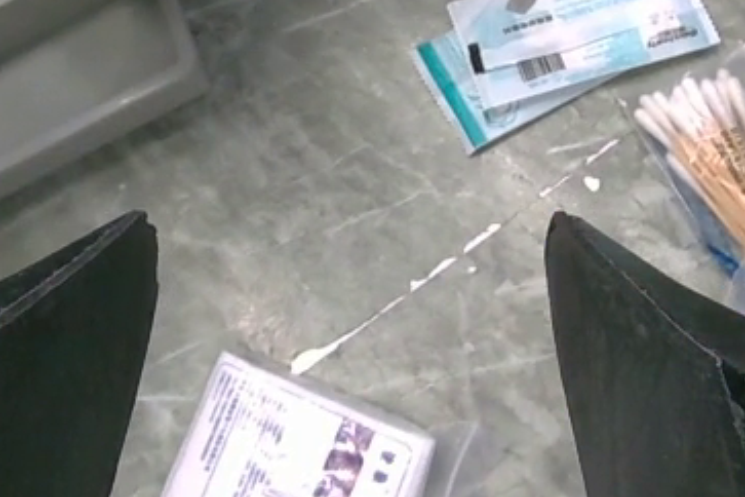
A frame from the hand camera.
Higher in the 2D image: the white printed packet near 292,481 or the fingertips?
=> The fingertips.
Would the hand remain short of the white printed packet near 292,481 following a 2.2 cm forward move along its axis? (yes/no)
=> No.
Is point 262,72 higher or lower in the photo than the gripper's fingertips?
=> Higher.
